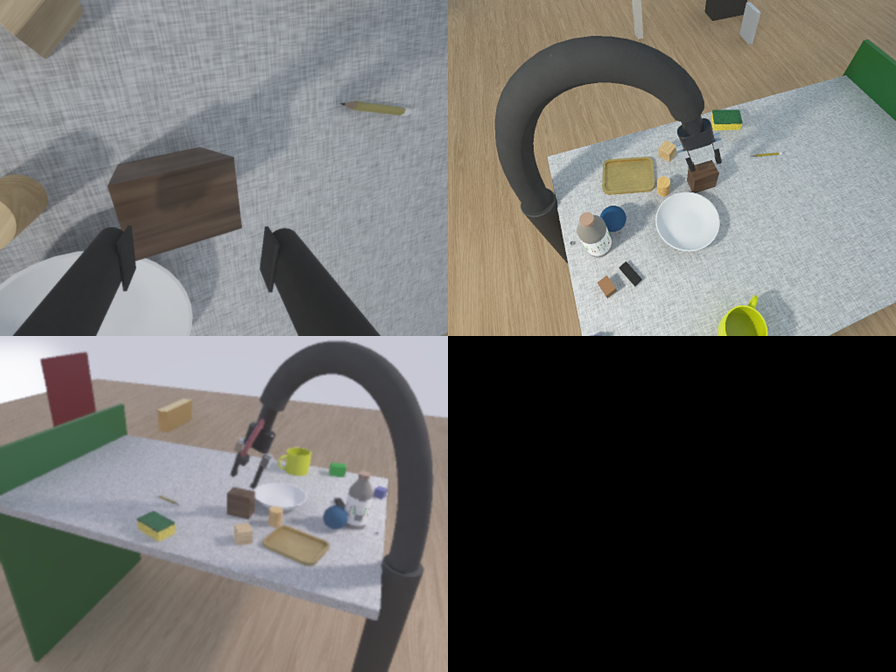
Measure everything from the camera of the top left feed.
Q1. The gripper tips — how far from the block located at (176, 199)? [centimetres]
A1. The block located at (176, 199) is 3.5 cm away.

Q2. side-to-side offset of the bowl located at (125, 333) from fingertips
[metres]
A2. It comes to 0.073 m left.

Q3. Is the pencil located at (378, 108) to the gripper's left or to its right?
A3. Going by the photo, right.

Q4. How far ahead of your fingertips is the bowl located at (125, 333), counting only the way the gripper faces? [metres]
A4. Approx. 0.074 m.

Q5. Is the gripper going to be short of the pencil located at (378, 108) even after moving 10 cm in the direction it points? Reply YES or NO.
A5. YES

